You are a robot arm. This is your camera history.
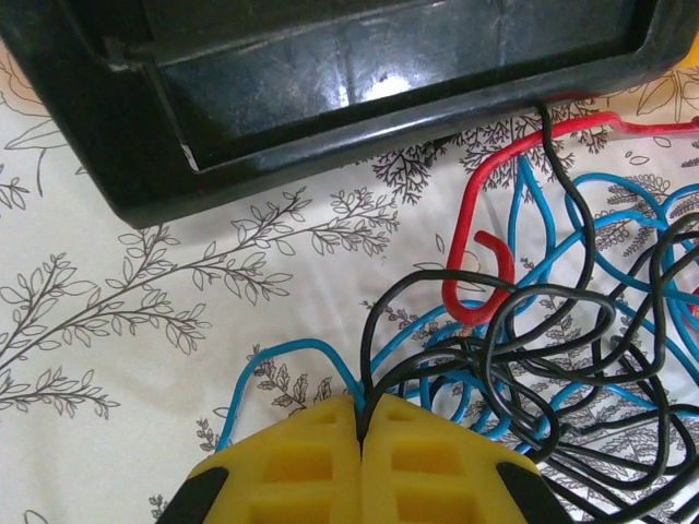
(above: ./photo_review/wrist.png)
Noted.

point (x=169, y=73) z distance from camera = 6.3 cm.
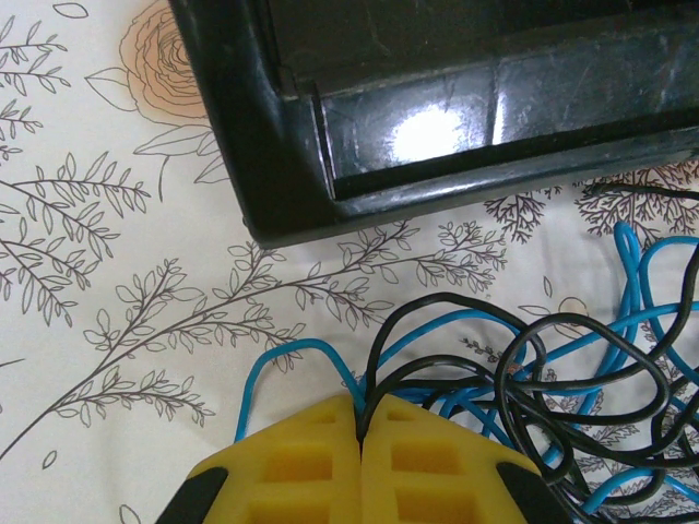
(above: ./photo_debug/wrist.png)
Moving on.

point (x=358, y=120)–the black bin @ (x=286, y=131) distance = 1.2 cm.
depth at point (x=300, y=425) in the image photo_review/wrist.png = 7.7 cm.
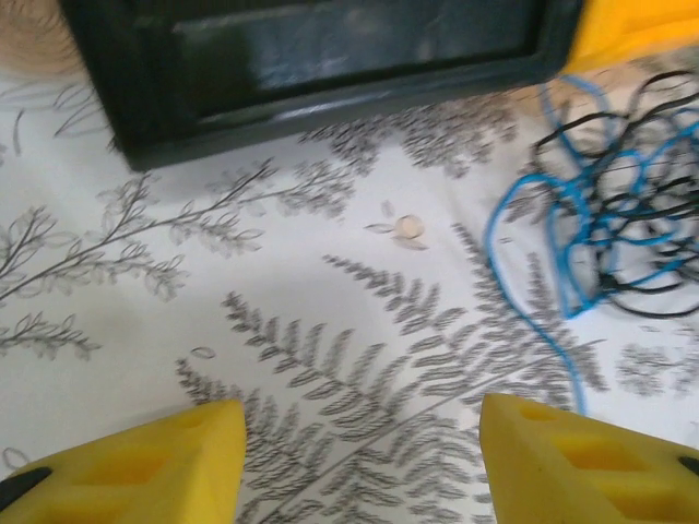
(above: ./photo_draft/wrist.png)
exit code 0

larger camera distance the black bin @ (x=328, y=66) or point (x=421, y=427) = Point (x=421, y=427).
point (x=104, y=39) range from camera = 7.0 cm.
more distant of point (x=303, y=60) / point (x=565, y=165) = Point (x=565, y=165).
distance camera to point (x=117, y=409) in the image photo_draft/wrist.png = 9.7 cm.
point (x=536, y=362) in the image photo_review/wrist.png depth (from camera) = 10.0 cm.
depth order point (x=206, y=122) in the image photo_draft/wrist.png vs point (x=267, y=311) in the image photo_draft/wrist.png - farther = Point (x=267, y=311) in the image photo_draft/wrist.png.
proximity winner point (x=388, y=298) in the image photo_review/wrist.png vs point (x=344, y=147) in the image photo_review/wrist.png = Point (x=344, y=147) in the image photo_review/wrist.png.
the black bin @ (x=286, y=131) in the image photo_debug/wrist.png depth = 6.2 cm.
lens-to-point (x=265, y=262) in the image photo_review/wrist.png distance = 10.3 cm.
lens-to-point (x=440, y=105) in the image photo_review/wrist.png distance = 8.0 cm.
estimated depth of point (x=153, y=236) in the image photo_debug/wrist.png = 10.2 cm.
